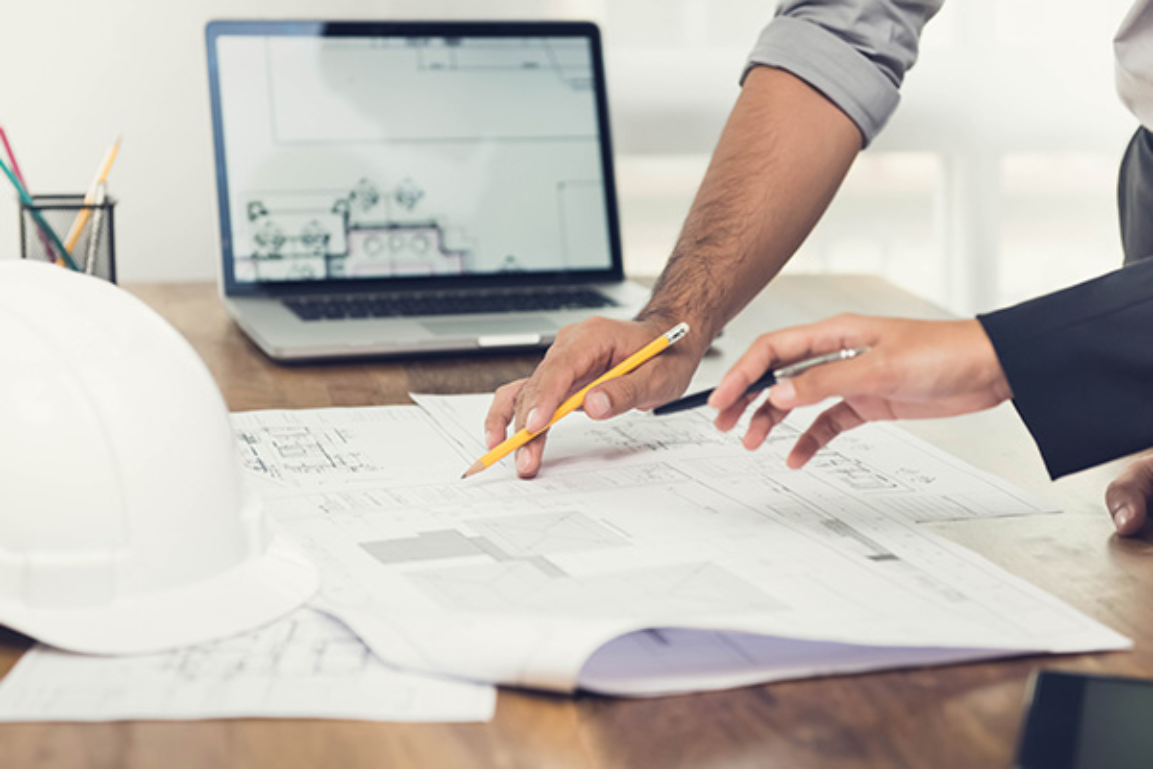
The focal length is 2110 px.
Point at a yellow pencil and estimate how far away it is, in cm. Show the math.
Position in the image: (579, 396)
Edges: (462, 477), (686, 323)
Apparent size = √((686 - 462)² + (477 - 323)²) = 272 px
Actual size ≈ 17.2 cm
Depth = focal length · actual size / apparent size = 2110 · 17.2 / 272 = 133.4 cm
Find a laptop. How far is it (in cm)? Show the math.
Position in the image: (414, 183)
Edges: (218, 164), (613, 202)
Apparent size = √((613 - 218)² + (202 - 164)²) = 397 px
Actual size ≈ 33.9 cm
Depth = focal length · actual size / apparent size = 2110 · 33.9 / 397 = 180.2 cm
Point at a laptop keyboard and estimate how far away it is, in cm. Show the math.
Position in the image: (444, 302)
Edges: (287, 306), (610, 298)
Apparent size = √((610 - 287)² + (306 - 298)²) = 323 px
Actual size ≈ 26.8 cm
Depth = focal length · actual size / apparent size = 2110 · 26.8 / 323 = 175.1 cm
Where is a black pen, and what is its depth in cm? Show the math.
Position in the image: (760, 381)
Edges: (654, 412), (867, 348)
Apparent size = √((867 - 654)² + (412 - 348)²) = 222 px
Actual size ≈ 13.2 cm
Depth = focal length · actual size / apparent size = 2110 · 13.2 / 222 = 125.5 cm
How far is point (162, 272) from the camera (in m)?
2.05
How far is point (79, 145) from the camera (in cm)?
198.5
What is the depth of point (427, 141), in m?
1.82
